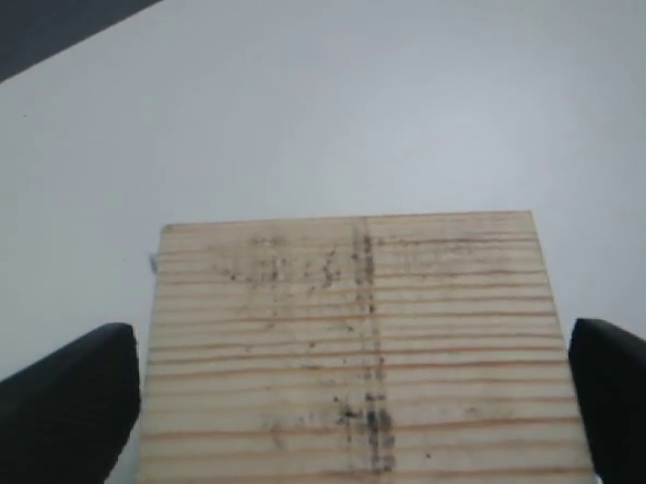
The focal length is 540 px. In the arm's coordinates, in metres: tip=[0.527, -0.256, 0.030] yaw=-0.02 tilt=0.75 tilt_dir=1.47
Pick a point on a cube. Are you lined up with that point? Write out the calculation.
Cube: pixel (350, 362)
Going straight down, the gripper lands at: (355, 381)
Offset right in the picture ≈ -0.003 m
Offset up in the picture ≈ 0.001 m
Picture right, in the arm's axes = (cos(yaw), sin(yaw)) = (cos(-0.02), sin(-0.02)) = (1.000, -0.020)
Picture up, in the arm's axes = (-sin(yaw), cos(yaw)) = (0.020, 1.000)
Move = offset right × picture right + offset up × picture up = -0.003 × (1.000, -0.020) + 0.001 × (0.020, 1.000) = (-0.003, 0.001) m
Target = tip + move = (0.527, -0.256) + (-0.003, 0.001) = (0.524, -0.255) m
Distance to move = √((-0.003)² + 0.001²) = 0.003 m
Lined up (within 0.02 m)? 0.003 < 0.02, so yes
